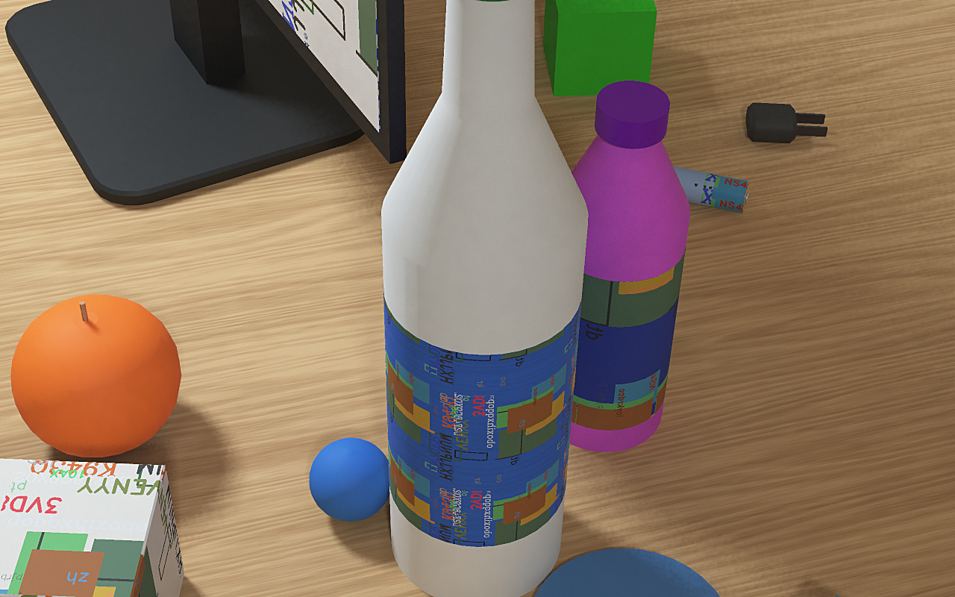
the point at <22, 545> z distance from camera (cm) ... 59.7
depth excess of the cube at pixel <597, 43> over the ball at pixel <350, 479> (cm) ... 25.3
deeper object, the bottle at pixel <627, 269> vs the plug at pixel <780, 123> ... plug
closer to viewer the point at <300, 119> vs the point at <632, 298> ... point at <632, 298>
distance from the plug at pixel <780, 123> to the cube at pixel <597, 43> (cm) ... 11.8
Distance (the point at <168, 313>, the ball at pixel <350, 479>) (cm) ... 17.7
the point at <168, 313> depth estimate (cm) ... 80.0
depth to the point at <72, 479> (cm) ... 62.2
